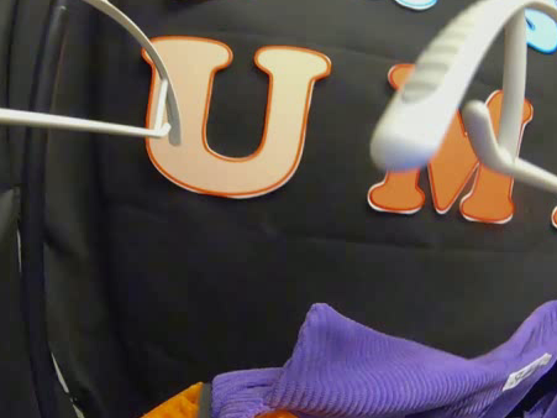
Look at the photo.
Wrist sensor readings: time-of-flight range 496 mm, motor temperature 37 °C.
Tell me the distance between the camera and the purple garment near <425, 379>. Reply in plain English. Depth: 12.8 centimetres.
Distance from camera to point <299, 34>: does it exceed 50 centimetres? yes
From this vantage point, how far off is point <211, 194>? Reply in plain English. 67.3 centimetres.
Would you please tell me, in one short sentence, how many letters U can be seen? There is one letter U.
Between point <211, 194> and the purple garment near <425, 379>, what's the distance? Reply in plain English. I'd say 58.0 centimetres.
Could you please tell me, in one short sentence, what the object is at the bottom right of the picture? It is a piece of purple ribbed fabric with a small white label.
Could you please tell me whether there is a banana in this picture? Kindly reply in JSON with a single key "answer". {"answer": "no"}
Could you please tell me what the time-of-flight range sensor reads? It reads 496 mm.
